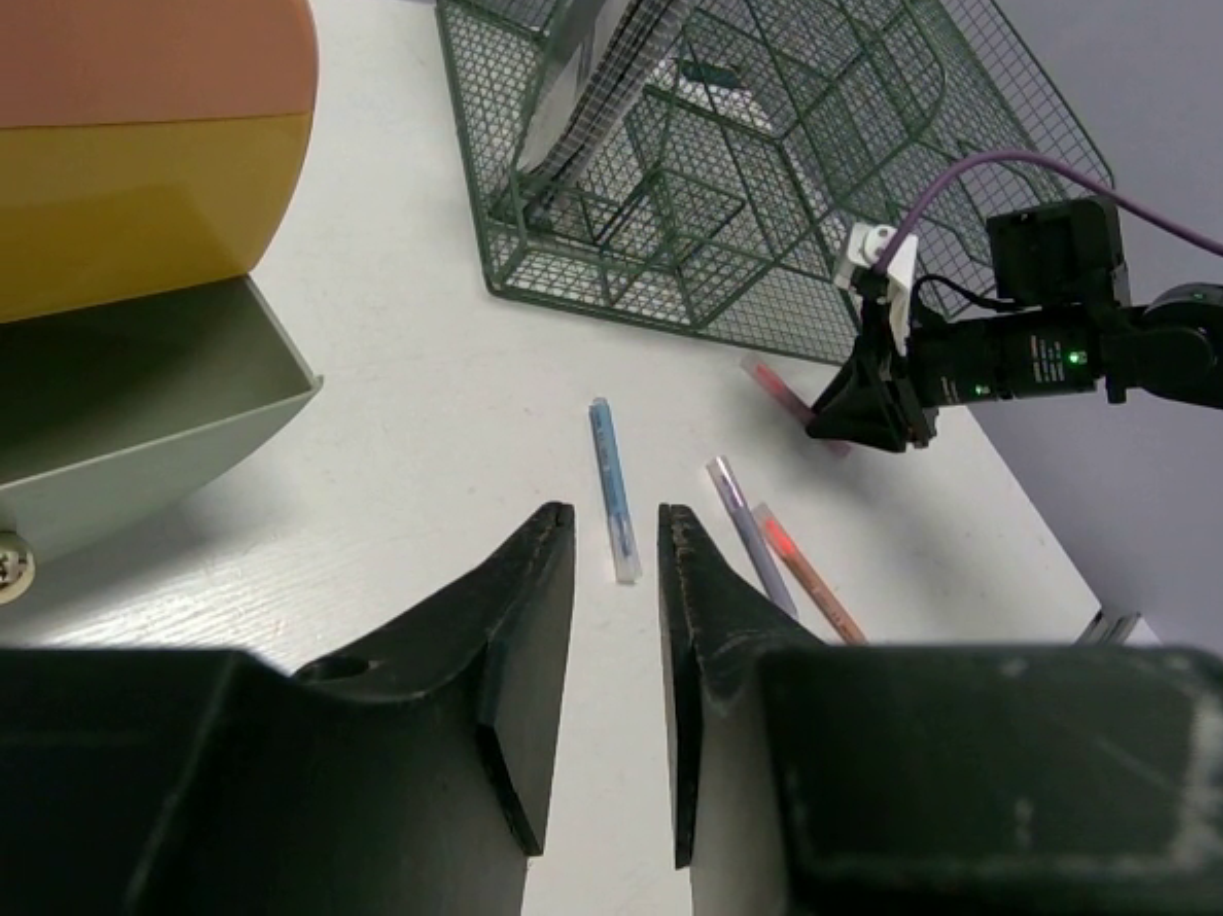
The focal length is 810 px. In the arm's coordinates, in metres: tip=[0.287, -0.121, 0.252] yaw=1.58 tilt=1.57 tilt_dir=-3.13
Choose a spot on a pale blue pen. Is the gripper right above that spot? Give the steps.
Pale blue pen: at (602, 420)
Where the gripper would land: (270, 805)
Offset right in the picture ~ 0.128 m
Offset up in the picture ~ 0.243 m
Picture right, in the arm's axes = (cos(yaw), sin(yaw)) = (cos(1.58), sin(1.58)) = (-0.009, 1.000)
Picture up, in the arm's axes = (-sin(yaw), cos(yaw)) = (-1.000, -0.009)
Move = offset right * picture right + offset up * picture up = 0.128 * (-0.009, 1.000) + 0.243 * (-1.000, -0.009) = (-0.244, 0.126) m
New position = tip + move = (0.287, -0.121) + (-0.244, 0.126) = (0.043, 0.005) m
Distance to move = sqrt((-0.244)**2 + 0.126**2) = 0.275 m
Lined up (within 0.02 m)? 0.275 >= 0.02, so no
